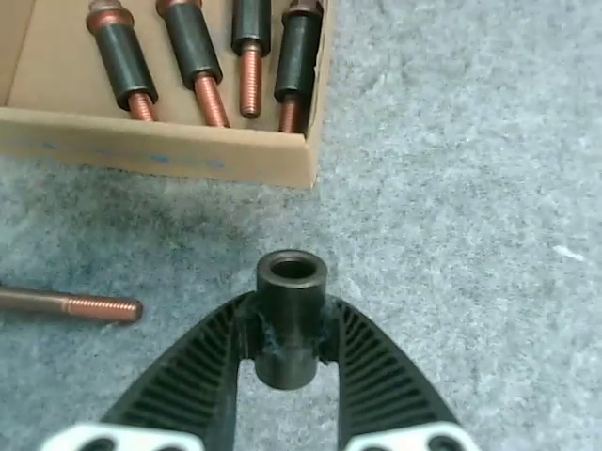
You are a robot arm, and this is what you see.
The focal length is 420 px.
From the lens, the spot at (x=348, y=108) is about 194 millimeters away.
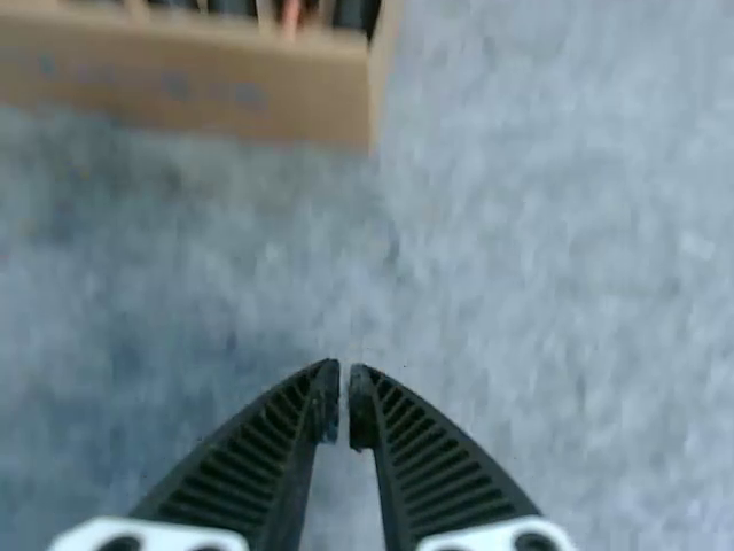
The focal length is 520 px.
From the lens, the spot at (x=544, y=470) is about 143 millimeters away.
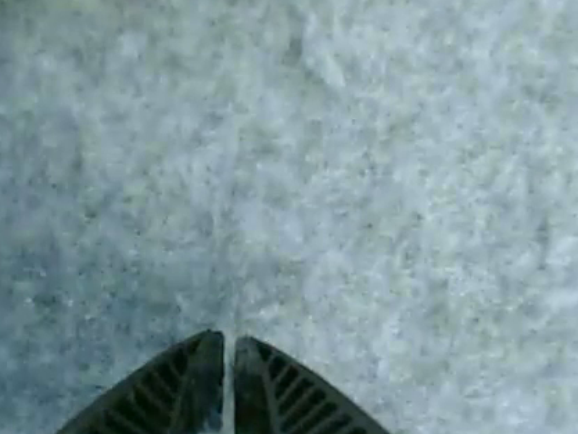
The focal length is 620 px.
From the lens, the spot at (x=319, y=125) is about 140 millimeters away.
